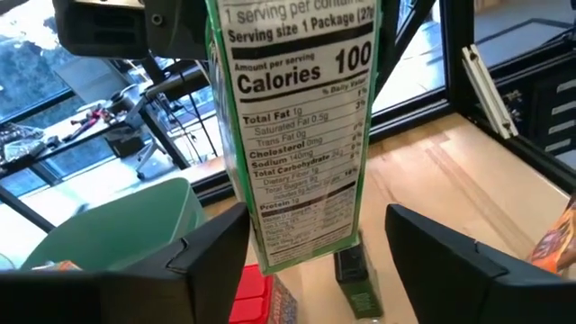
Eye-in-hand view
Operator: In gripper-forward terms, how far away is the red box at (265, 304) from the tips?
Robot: Approximately 5 in.
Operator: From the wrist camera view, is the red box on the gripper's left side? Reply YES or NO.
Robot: YES.
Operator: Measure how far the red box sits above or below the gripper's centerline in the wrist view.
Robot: 7 in down.
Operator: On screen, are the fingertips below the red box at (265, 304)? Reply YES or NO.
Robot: NO.
